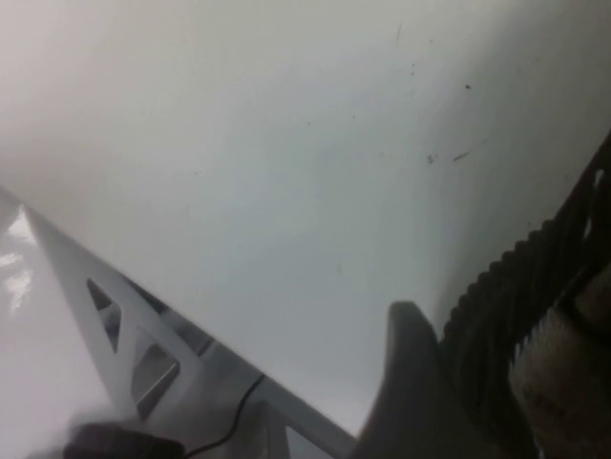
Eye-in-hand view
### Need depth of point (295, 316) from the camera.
10.2in

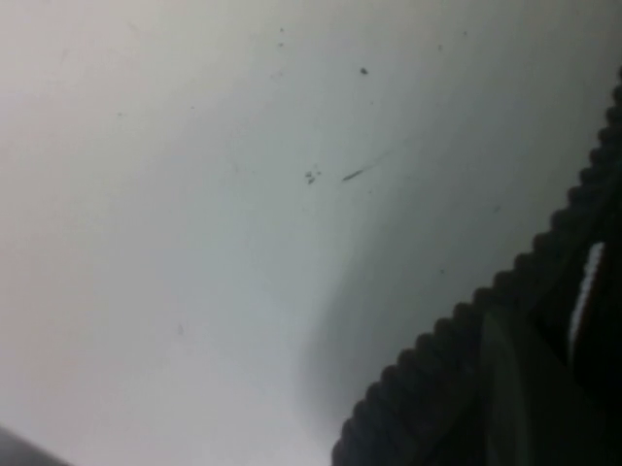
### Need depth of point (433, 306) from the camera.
7.0in

